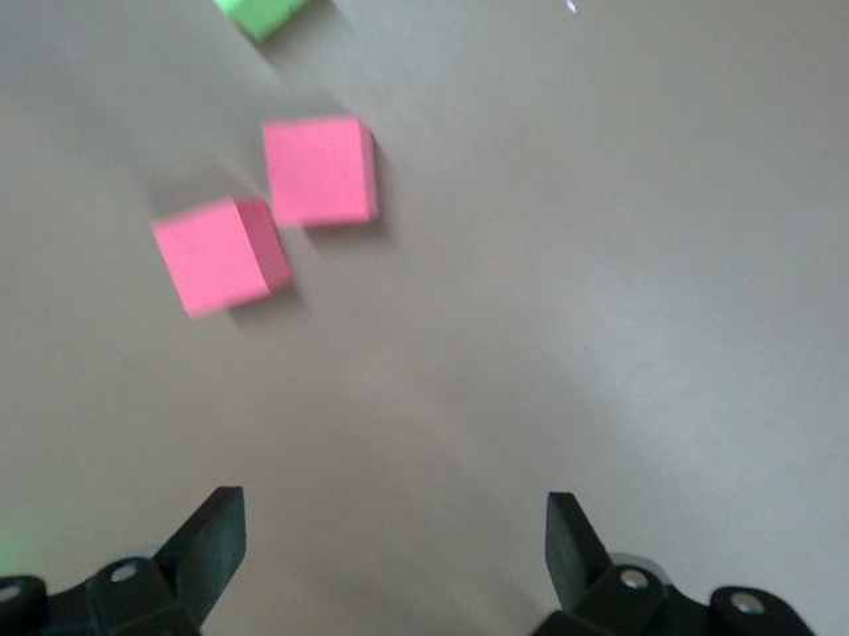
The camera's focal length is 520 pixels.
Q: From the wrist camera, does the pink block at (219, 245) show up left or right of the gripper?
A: left
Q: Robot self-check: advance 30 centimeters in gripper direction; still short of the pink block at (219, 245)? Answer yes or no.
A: No.
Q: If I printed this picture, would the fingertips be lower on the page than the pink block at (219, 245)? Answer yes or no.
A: Yes.
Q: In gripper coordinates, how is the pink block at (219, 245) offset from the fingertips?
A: Left 12.5 centimeters, then up 9.8 centimeters, then forward 17.5 centimeters.
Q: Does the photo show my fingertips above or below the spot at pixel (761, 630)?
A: Above.
